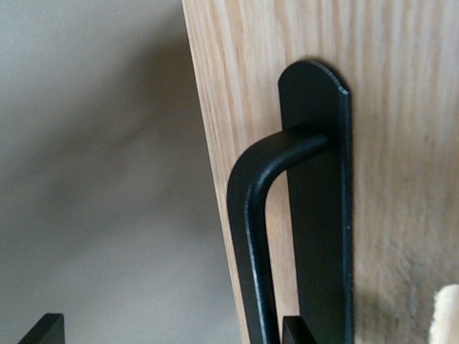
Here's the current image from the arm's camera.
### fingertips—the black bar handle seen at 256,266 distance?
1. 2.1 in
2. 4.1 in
1.

